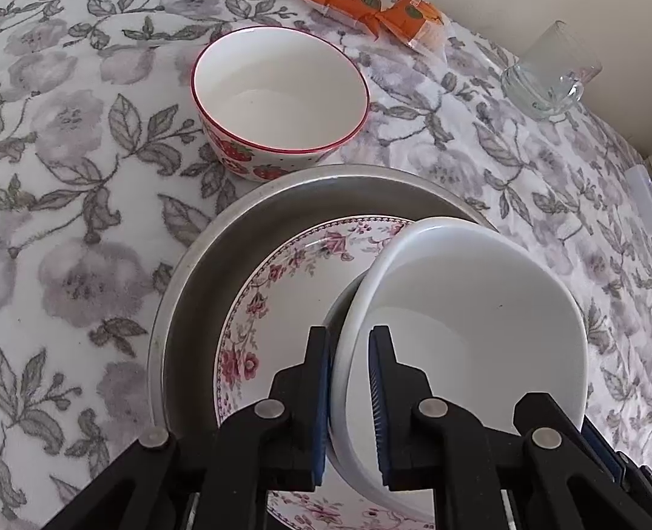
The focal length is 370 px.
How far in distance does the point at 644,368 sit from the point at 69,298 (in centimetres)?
57.1

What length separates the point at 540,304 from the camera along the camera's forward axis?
0.468 ft

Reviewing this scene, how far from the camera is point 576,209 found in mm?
356

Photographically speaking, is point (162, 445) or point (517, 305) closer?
point (162, 445)

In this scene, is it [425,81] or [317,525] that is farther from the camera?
[425,81]

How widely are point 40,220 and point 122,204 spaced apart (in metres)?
0.06

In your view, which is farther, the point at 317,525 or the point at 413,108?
the point at 413,108

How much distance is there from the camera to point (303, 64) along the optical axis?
0.24m

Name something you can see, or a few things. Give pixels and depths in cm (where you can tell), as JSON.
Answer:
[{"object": "desk", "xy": [13, 188]}, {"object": "metal pan", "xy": [202, 262], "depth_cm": 16.5}, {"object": "floral plate", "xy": [285, 274], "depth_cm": 18.7}, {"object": "white bowl", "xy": [475, 328], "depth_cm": 16.4}, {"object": "strawberry bowl", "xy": [281, 98], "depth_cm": 27.1}]

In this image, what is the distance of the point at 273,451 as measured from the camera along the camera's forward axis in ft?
0.23

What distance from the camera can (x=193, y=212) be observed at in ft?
0.75

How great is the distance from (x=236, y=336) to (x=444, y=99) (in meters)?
0.29

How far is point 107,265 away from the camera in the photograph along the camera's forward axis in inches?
7.95

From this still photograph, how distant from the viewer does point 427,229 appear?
0.12m

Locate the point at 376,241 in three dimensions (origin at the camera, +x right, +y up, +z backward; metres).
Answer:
(0.028, 0.013, -0.208)

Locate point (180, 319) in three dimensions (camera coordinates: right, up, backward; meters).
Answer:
(-0.064, -0.024, -0.155)

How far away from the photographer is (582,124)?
0.44 meters

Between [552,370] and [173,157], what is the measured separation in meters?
0.26
